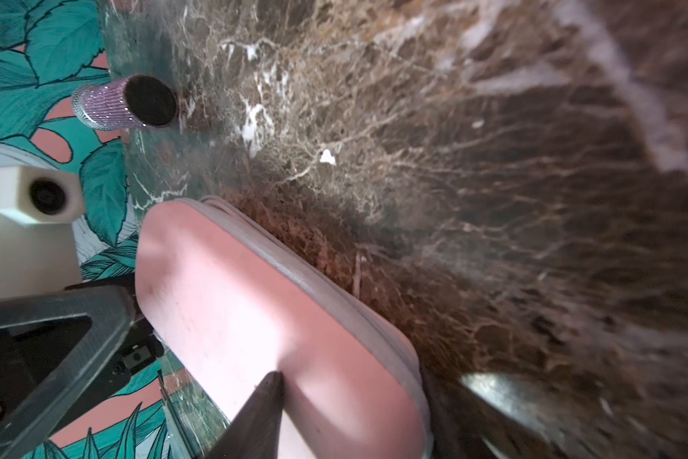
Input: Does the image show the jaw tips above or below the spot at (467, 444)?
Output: above
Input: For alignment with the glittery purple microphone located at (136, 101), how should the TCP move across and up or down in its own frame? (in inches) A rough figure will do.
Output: 6 inches to the left, 3 inches up
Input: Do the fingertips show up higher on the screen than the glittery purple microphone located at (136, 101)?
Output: no
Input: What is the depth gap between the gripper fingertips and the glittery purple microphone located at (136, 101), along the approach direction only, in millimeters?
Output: 155 millimeters
